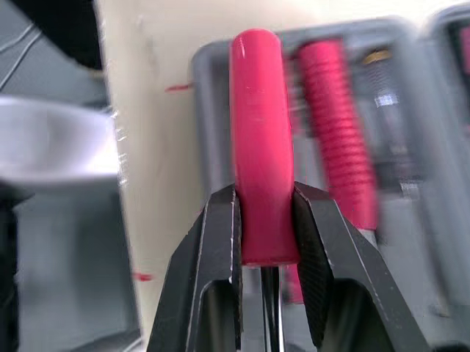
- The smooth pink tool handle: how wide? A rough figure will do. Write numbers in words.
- two centimetres
